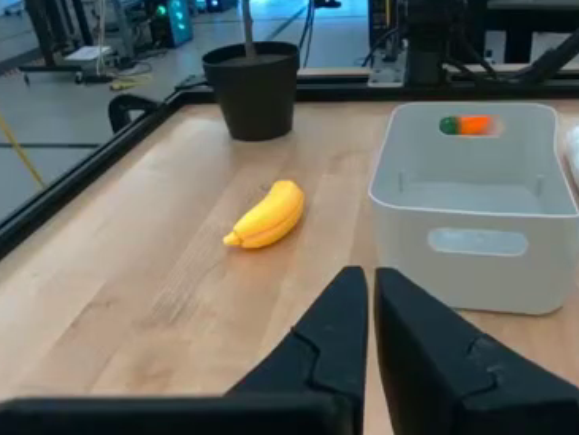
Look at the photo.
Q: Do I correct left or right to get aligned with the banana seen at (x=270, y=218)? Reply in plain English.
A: Should be left.
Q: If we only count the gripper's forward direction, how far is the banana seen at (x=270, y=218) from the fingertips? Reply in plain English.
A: Roughly 300 mm ahead of the tips.
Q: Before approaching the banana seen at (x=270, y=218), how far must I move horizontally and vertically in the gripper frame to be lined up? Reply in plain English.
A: Shift 57 mm to the left and 100 mm down.
